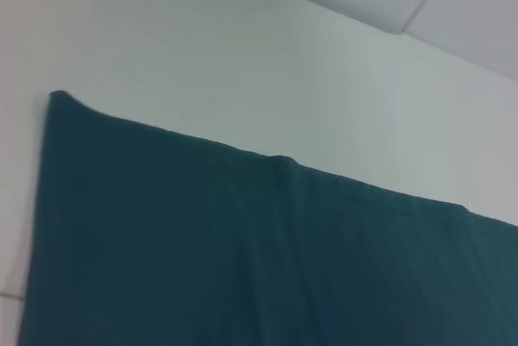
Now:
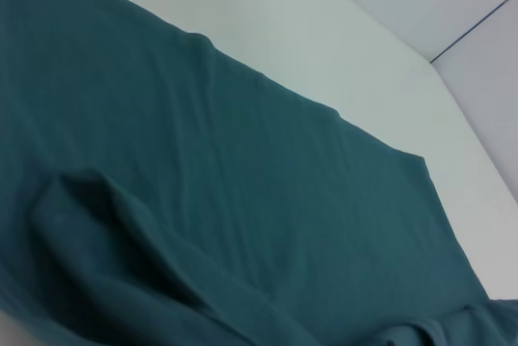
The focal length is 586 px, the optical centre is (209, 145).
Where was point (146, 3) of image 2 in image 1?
[219, 135]
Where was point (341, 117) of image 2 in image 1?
[470, 211]
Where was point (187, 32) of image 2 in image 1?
[267, 156]
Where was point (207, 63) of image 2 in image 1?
[292, 187]
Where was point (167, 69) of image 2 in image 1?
[243, 206]
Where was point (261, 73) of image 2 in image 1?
[361, 182]
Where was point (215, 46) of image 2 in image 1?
[302, 164]
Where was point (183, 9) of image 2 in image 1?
[263, 130]
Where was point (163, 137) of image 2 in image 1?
[238, 294]
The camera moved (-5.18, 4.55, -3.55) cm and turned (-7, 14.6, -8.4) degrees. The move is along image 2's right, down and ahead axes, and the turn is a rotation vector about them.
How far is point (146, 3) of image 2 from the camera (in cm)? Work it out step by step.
Match in image 1: (219, 135)
Lens distortion: small
Corrected for the turn = (219, 135) rotated by (7, -14.6, 8.4) degrees = (74, 52)
Parallax in x = 74 − 146 = -72 px
Pixels from centre = 74 − 209 = -135 px
Depth = (focal length × move right − pixels from centre × move ahead) ÷ parallax = (586 × (-5.18) − (-135) × (-3.55)) ÷ (-72) = (-3035.48 − 479.25) ÷ (-72) = -3514.73 ÷ (-72) = 48.8 cm
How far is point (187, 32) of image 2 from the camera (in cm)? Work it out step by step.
Match in image 1: (267, 156)
Lens distortion: small
Corrected for the turn = (267, 156) rotated by (7, -14.6, 8.4) degrees = (120, 81)
Parallax in x = 120 − 187 = -67 px
Pixels from centre = 120 − 209 = -89 px
Depth = (focal length × move right − pixels from centre × move ahead) ÷ parallax = (586 × (-5.18) − (-89) × (-3.55)) ÷ (-67) = (-3035.48 − 315.95) ÷ (-67) = -3351.43 ÷ (-67) = 50.0 cm
